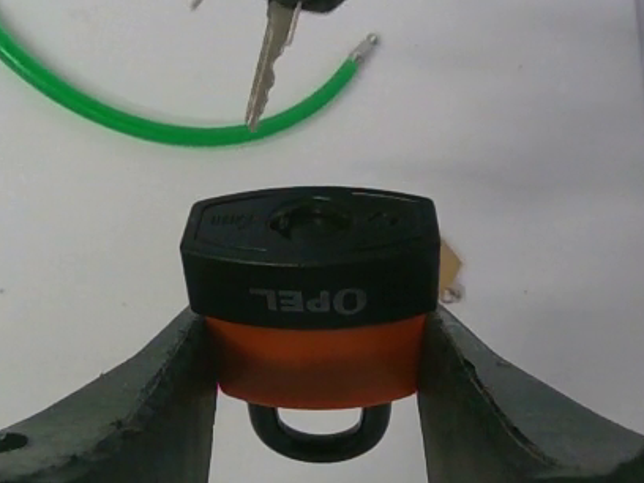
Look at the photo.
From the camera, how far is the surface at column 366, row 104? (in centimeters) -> 49.1 cm.
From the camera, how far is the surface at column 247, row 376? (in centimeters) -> 13.2 cm.
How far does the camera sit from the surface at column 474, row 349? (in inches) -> 4.4 in.
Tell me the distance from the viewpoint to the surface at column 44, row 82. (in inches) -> 14.5 in.
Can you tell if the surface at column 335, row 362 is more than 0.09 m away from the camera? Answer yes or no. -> Yes.
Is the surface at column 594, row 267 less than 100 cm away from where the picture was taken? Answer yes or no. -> Yes.
